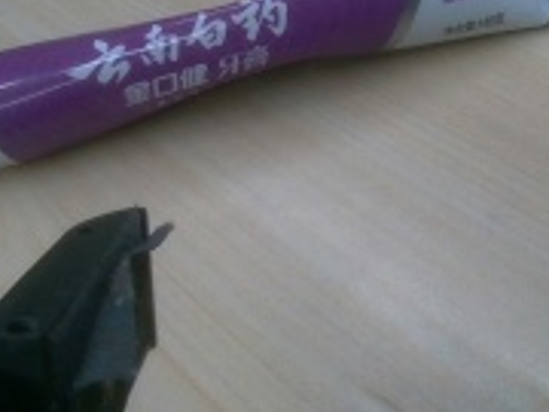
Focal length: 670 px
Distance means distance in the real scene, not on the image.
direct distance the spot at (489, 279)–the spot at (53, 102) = 4 inches
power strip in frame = no
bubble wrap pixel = not in frame
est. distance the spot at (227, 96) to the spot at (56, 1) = 3 inches
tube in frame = yes
